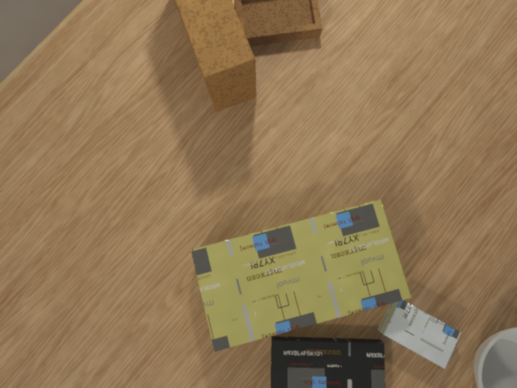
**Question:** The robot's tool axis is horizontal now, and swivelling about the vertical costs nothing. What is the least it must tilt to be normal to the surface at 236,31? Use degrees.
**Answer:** 90 deg

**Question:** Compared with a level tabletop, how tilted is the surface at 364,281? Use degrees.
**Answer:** 0 deg

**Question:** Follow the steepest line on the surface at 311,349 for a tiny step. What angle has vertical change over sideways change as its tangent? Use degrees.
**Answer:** 0 deg

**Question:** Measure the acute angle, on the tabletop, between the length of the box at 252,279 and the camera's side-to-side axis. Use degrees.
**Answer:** 15 deg

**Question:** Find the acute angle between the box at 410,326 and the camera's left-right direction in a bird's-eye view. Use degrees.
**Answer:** 29 deg

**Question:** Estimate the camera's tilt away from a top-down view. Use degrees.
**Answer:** 8 deg

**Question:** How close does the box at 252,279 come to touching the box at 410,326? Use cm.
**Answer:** 0.4 centimetres

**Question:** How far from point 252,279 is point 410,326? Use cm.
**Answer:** 17.6 centimetres

